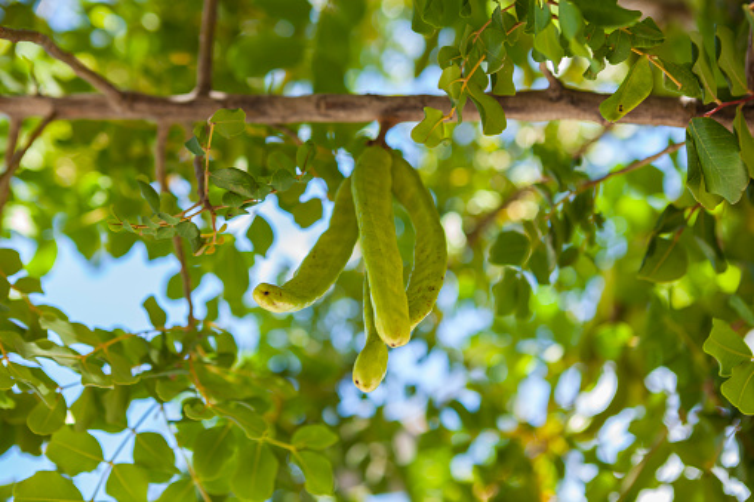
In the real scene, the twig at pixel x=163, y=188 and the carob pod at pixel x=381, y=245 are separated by 25.7 centimetres, point to point.
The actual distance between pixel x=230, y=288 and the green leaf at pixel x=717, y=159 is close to 43.8 centimetres.
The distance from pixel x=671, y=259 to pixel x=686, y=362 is 13.1 centimetres.
